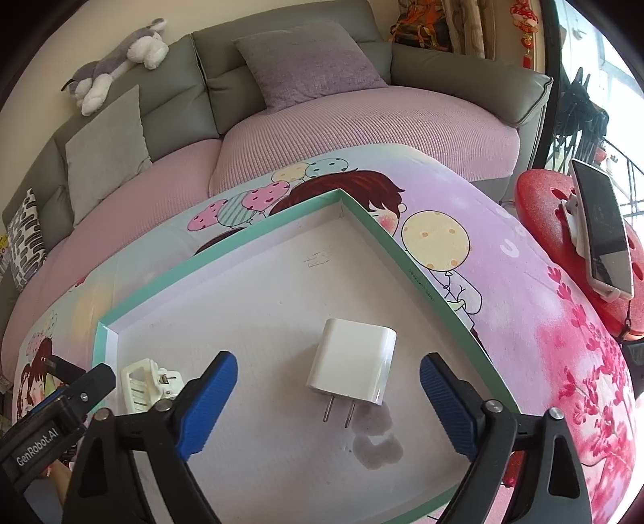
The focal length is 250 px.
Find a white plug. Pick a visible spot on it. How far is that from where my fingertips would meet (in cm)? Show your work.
Where the fingertips would meet: at (328, 353), depth ≈ 12.9 cm
White plug: at (352, 362), depth ≈ 12.4 cm
Ahead = object depth − fingertip depth = 12.4 − 12.9 = -0.5 cm
Right of the fingertips ≈ 1.2 cm
Down from the fingertips ≈ 0.4 cm
Straight-line distance = √(ahead² + right² + down²) = √((-0.5)² + 1.2² + 0.4²) = 1.4 cm
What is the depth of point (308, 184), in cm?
27.5
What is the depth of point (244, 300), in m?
0.194
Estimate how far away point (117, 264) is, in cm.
28.6
